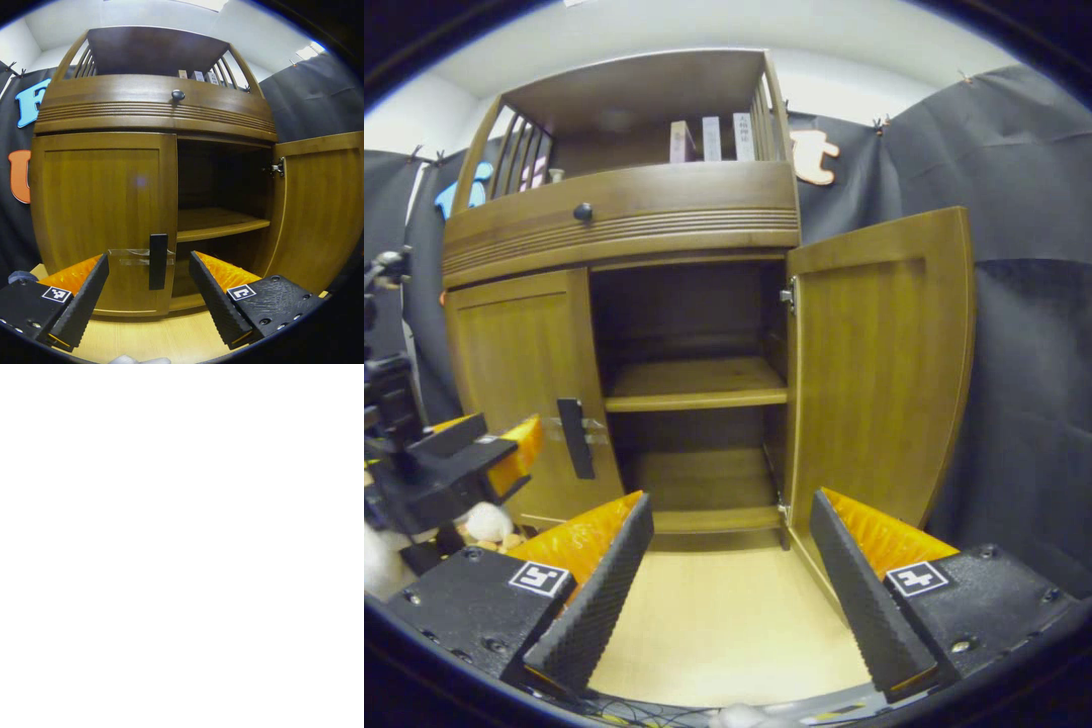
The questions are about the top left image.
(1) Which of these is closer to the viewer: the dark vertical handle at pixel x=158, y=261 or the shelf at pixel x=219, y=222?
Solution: The dark vertical handle
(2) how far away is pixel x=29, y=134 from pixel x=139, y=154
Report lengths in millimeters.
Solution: 719 millimeters
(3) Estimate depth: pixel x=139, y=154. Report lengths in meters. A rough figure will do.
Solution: 0.25 meters
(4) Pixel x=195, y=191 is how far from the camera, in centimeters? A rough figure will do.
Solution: 64 centimeters
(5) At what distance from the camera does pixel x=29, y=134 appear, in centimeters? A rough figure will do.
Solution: 48 centimeters
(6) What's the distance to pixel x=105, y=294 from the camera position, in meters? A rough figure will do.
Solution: 0.24 meters
